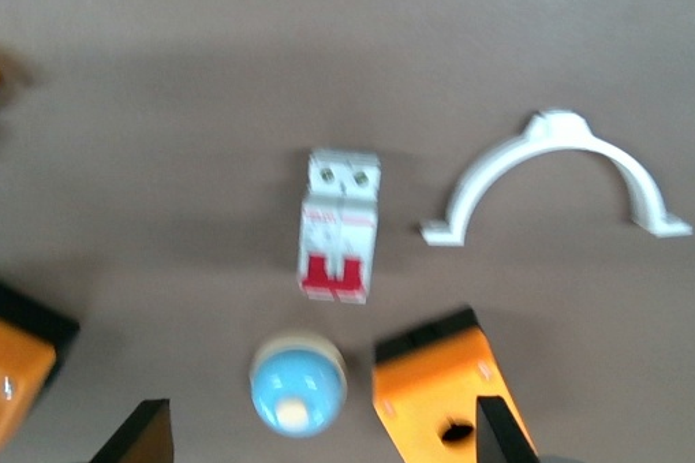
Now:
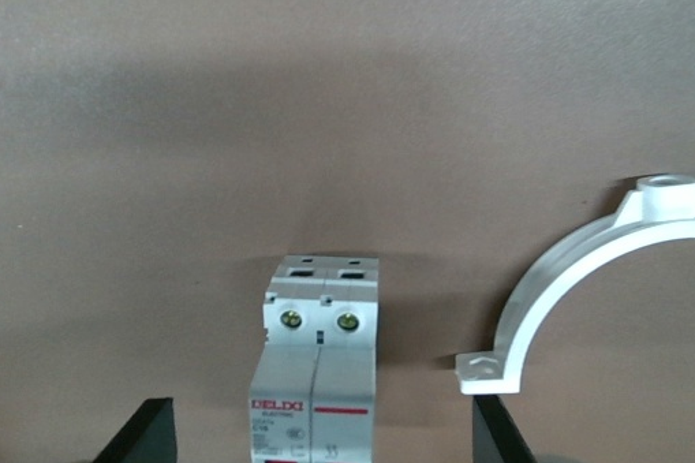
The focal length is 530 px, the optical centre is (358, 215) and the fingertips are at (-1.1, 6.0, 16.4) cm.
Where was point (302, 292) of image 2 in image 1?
[333, 159]
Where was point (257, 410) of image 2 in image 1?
[307, 218]
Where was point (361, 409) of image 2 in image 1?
[368, 220]
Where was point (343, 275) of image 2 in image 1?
[356, 157]
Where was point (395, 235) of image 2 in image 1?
[388, 139]
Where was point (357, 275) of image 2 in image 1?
[365, 158]
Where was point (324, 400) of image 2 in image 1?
[347, 212]
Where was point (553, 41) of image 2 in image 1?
[496, 19]
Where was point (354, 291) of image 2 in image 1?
[365, 161]
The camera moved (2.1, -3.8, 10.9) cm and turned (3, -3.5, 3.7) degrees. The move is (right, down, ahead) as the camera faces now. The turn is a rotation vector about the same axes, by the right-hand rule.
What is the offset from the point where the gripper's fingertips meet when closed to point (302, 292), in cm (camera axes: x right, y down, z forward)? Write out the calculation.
In image 1: (333, 159)
Lens distortion: small
With the camera's turn undone = (333, 159) rotated by (-3, 3.5, -3.7) degrees = (363, 188)
Parallax in y = 188 - 292 = -104 px
Pixels from centre = 188 - 215 = -27 px
Depth = (focal length * move down - pixels from centre * move ahead) / parallax = (530 * (-3.8) - (-27) * 10.9) / (-104) = (-2014 - (-294.3)) / (-104) = -1719.7 / (-104) = 16.5 cm
Right of the camera = (x - centre x) * depth / focal length = (302 - 358) * 16.5 / 530 = -1.7 cm
Down from the camera = (y - centre y) * depth / focal length = (292 - 215) * 16.5 / 530 = 2.4 cm
From the fingertips = (right, down, depth) - fingertips = (-1.7, 2.4, 16.5) - (-1.1, 6.0, 16.4) = (-0.6, -3.6, 0.1) cm
Between the fingers? no
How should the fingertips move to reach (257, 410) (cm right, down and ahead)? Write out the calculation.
In image 1: (307, 218)
Lens distortion: small
With the camera's turn undone = (307, 218) rotated by (-3, 3.5, -3.7) degrees = (341, 248)
Parallax in y = 248 - 410 = -162 px
Pixels from centre = 248 - 215 = 33 px
Depth = (focal length * move down - pixels from centre * move ahead) / parallax = (530 * (-3.8) - 33 * 10.9) / (-162) = (-2014 - 359.7) / (-162) = -2373.7 / (-162) = 14.7 cm
Right of the camera = (x - centre x) * depth / focal length = (257 - 358) * 14.7 / 530 = -2.8 cm
Down from the camera = (y - centre y) * depth / focal length = (410 - 215) * 14.7 / 530 = 5.4 cm
From the fingertips = (right, down, depth) - fingertips = (-2.8, 5.4, 14.7) - (-1.1, 6.0, 16.4) = (-1.7, -0.6, -1.7) cm
Between the fingers? yes
